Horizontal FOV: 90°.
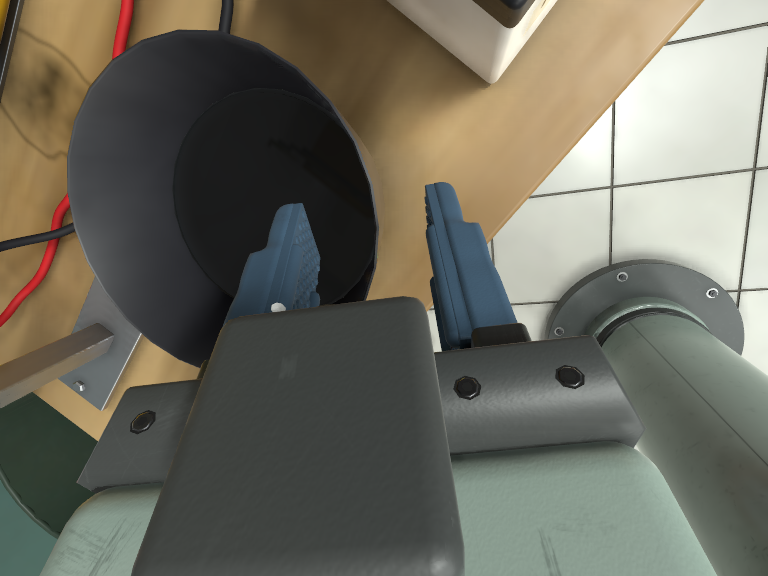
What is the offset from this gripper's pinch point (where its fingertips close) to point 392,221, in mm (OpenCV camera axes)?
(12, -21, 117)

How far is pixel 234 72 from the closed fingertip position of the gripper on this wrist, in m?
0.14

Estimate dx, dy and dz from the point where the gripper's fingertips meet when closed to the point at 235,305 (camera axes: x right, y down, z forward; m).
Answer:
(-0.036, 0.031, -0.047)

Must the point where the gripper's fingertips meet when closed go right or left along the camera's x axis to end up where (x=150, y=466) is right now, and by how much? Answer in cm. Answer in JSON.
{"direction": "left", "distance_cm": 3.4}

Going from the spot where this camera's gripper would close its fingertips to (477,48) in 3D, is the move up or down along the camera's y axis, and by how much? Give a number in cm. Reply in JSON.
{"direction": "up", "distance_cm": 8.5}

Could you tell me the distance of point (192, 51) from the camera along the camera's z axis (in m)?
0.19

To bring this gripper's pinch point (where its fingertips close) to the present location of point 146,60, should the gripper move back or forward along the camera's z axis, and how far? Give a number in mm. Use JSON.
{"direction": "forward", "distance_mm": 36}

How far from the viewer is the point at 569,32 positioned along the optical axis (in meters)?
0.22

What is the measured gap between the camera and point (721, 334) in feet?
3.31

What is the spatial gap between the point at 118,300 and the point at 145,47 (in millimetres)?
141

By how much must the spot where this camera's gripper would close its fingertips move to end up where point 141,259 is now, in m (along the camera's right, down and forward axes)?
(-0.153, 0.007, 0.098)

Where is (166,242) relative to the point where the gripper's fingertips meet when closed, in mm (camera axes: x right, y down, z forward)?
(-147, -6, 116)

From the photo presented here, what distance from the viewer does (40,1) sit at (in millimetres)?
278

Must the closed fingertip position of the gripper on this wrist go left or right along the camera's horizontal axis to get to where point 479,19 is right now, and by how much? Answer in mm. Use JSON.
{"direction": "right", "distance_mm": 41}

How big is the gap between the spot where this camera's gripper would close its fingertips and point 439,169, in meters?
0.12

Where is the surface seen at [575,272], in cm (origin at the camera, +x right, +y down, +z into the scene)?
(53.6, -4.3, 108.2)

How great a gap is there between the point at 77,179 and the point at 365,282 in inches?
6.72

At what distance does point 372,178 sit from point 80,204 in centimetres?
17.1

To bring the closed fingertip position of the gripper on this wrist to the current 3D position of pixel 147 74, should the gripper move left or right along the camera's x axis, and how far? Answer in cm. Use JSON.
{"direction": "left", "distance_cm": 11.7}

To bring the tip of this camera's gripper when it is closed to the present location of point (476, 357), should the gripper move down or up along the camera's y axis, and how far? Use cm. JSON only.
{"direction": "down", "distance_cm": 3.9}
